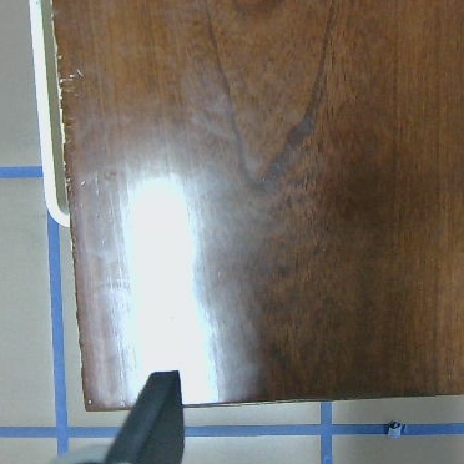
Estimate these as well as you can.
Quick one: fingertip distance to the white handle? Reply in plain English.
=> Straight-line range from the fingertips to the white handle: 12 inches.
